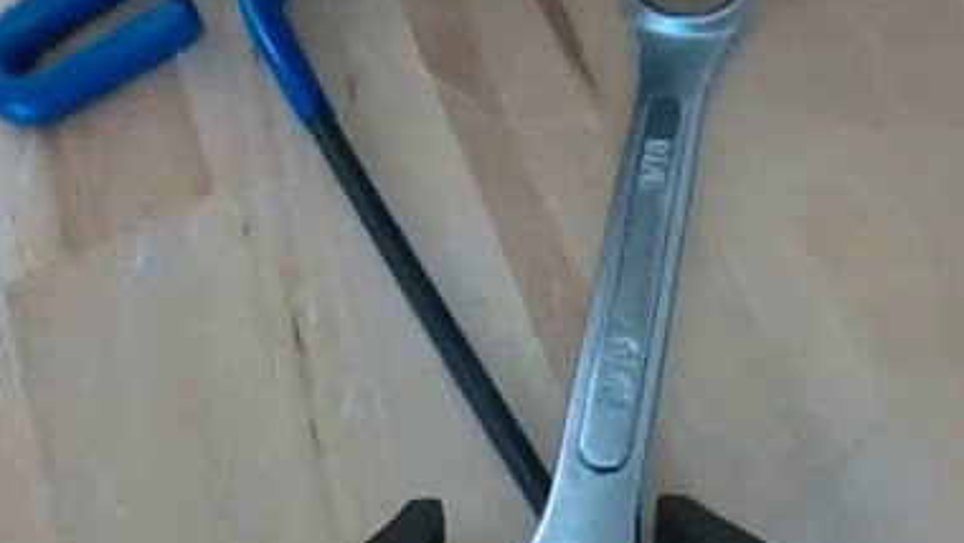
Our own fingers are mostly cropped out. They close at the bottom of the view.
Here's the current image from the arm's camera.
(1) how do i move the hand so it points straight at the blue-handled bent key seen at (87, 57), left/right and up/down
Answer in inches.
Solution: 3.4 in to the left; 2.5 in up
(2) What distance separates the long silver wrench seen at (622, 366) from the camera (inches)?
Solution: 4.7 in
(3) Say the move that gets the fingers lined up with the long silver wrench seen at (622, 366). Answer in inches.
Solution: 0.4 in to the right; 0.7 in up
